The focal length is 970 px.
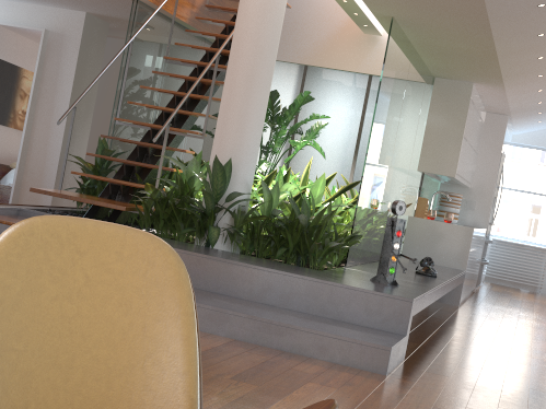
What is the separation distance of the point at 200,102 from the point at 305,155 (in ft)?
8.84

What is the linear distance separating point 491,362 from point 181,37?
16.1 ft

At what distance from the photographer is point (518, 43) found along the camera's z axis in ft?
25.1

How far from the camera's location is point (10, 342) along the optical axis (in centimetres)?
200

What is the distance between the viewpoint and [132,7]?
28.3 ft

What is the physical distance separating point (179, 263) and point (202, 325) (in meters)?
3.31

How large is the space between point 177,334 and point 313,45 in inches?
361

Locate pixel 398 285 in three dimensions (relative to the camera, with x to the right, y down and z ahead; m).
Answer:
(0.83, 0.54, 6.42)

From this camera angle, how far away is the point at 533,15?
677 cm

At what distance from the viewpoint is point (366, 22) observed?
10.1 metres

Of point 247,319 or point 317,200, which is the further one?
point 317,200

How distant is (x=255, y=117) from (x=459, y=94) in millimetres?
3847

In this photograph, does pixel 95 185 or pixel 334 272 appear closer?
pixel 334 272

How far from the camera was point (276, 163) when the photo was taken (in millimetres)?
10022

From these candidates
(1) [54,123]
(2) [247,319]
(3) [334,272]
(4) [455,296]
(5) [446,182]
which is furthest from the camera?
(5) [446,182]

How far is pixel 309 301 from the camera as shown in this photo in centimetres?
587

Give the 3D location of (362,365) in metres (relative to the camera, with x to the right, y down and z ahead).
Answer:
(0.48, 0.86, 5.18)

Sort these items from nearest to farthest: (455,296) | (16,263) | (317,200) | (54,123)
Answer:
(16,263) → (317,200) → (455,296) → (54,123)

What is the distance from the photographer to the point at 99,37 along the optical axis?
36.0 feet

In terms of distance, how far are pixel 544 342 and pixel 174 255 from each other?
650 centimetres

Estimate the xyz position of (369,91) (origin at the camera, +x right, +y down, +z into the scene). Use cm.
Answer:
(108, -127, 1087)

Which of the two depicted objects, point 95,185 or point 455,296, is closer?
point 95,185

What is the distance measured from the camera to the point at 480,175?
485 inches
